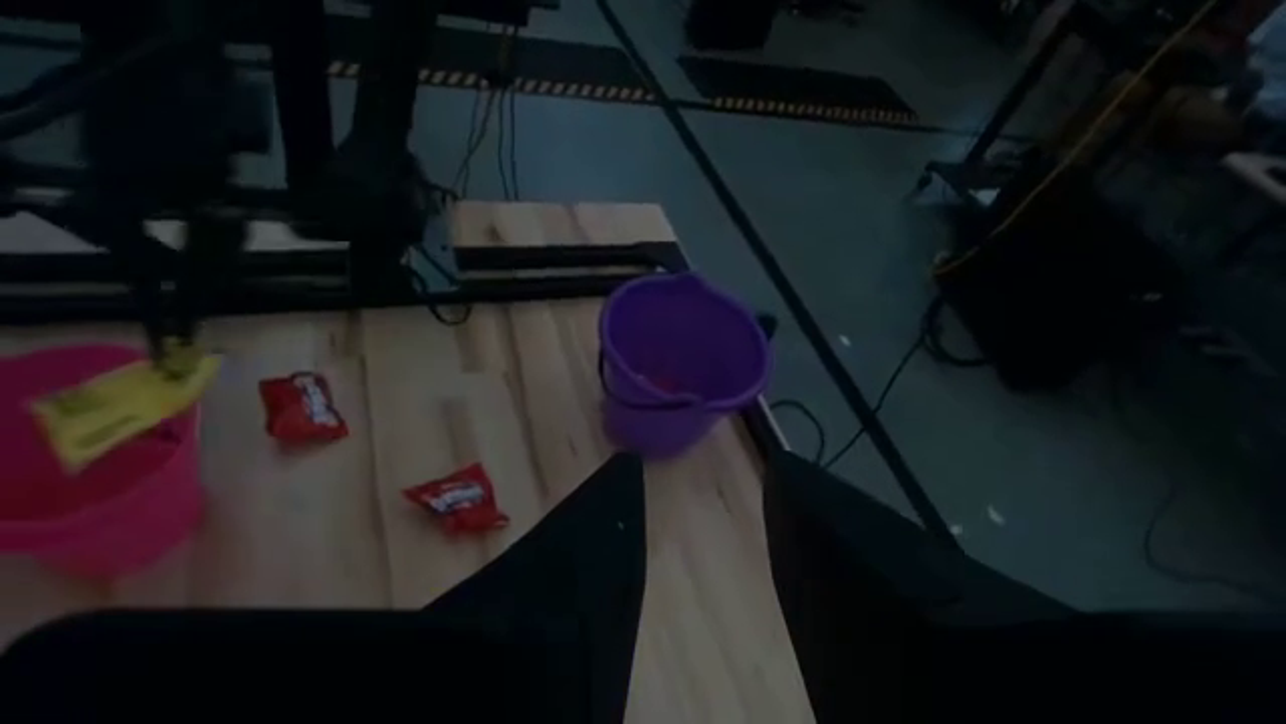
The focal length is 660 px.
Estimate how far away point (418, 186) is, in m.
0.649
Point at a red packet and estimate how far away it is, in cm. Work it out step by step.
Position in the image: (457, 495)
Opposite edges: (445, 477), (466, 531)
Size in pixels = √((466 - 445)² + (531 - 477)²) = 58 px
True size ≈ 5.3 cm
Distance = focal length · true size / size in pixels = 660 · 5.3 / 58 = 60.3 cm
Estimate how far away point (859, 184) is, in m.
3.138
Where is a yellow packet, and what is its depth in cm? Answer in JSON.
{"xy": [105, 411], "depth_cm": 29.7}
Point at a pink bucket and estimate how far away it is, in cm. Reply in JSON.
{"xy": [95, 521], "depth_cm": 40.4}
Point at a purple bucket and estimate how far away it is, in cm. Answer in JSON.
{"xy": [686, 365], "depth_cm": 71.0}
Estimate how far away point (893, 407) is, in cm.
213.8
